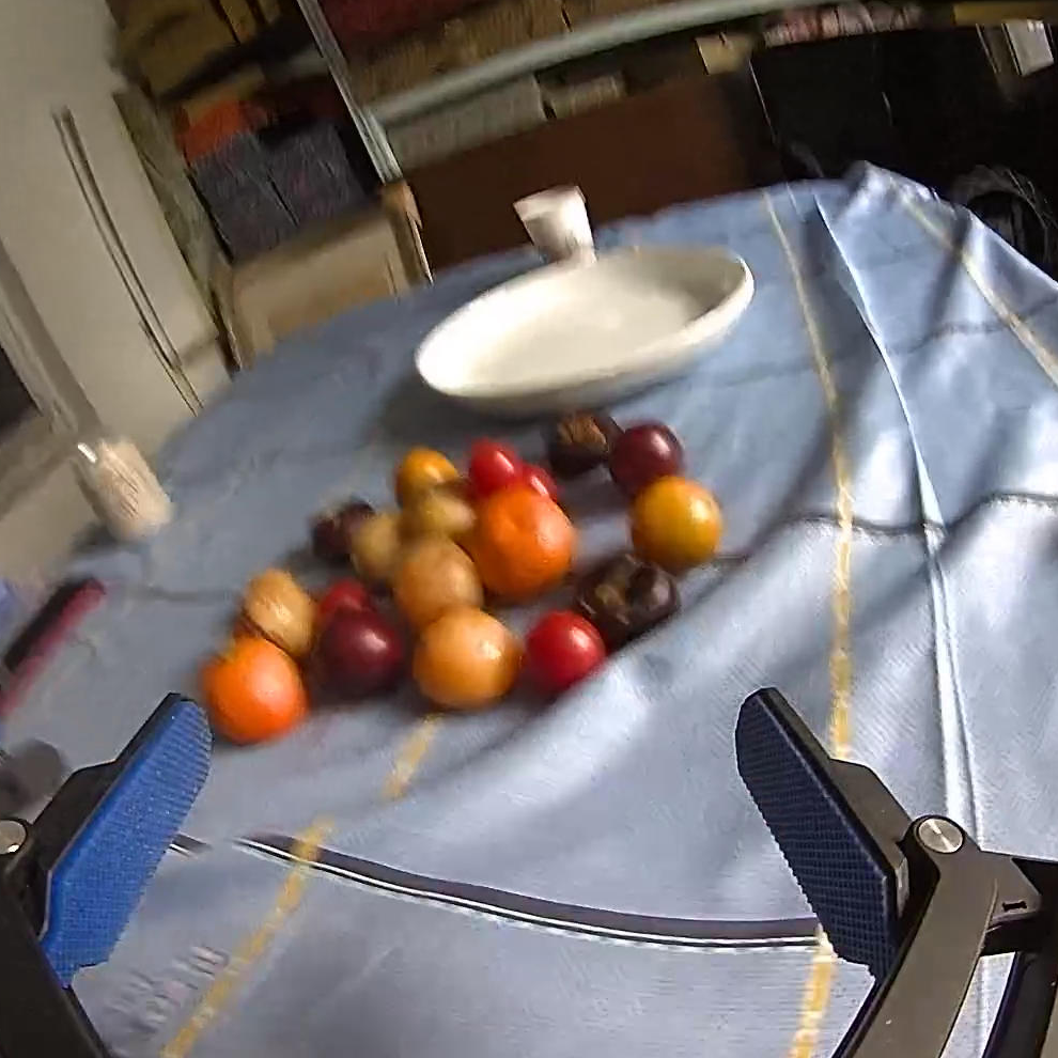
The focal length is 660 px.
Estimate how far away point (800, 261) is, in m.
0.486
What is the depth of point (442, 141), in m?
1.428
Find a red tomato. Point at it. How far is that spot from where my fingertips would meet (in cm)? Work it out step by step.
Where the fingertips would meet: at (482, 694), depth ≈ 12.9 cm
Red tomato: at (563, 650), depth ≈ 22.6 cm
Forward = object depth - fingertip depth = 22.6 - 12.9 = 9.7 cm
Right of the fingertips ≈ 2.9 cm
Down from the fingertips ≈ 1.2 cm
Distance = √(forward² + right² + down²) = √(9.7² + 2.9² + 1.2²) = 10.2 cm
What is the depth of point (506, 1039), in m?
0.127
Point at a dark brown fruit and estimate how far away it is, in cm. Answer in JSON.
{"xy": [622, 596], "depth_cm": 24.1}
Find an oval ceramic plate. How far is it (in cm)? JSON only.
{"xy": [569, 336], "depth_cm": 51.6}
